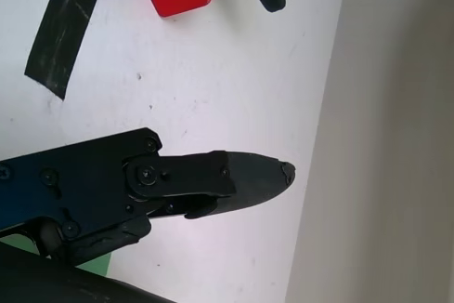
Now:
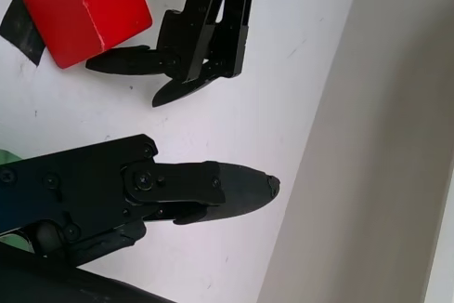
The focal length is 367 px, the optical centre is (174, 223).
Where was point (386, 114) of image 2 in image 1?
[394, 98]
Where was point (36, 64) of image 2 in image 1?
[62, 98]
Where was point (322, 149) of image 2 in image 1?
[333, 139]
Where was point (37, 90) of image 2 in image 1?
[65, 124]
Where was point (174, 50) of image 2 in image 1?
moved
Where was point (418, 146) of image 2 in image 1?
[430, 126]
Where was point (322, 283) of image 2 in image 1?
[347, 274]
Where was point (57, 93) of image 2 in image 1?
[83, 124]
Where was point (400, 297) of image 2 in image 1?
[428, 282]
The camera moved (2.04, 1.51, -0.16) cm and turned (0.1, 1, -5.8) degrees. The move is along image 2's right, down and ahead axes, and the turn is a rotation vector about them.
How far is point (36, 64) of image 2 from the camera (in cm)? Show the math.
In image 1: (62, 98)
Lens distortion: small
Corrected for the turn = (62, 98) rotated by (-0.1, -1, 5.8) degrees = (68, 87)
Shift in x = 68 - 36 = 32 px
Pixels from centre = 68 - 174 = -106 px
Depth = (focal length * move right - pixels from centre * move ahead) / shift = (367 * 2.04 - (-106) * (-0.16)) / 32 = (748.68 - 16.96) / 32 = 731.72 / 32 = 22.9 cm
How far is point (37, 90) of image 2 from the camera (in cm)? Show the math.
In image 1: (65, 124)
Lens distortion: small
Corrected for the turn = (65, 124) rotated by (-0.1, -1, 5.8) degrees = (69, 113)
Shift in x = 69 - 37 = 32 px
Pixels from centre = 69 - 174 = -105 px
Depth = (focal length * move right - pixels from centre * move ahead) / shift = (367 * 2.04 - (-105) * (-0.16)) / 32 = (748.68 - 16.8) / 32 = 731.88 / 32 = 22.9 cm
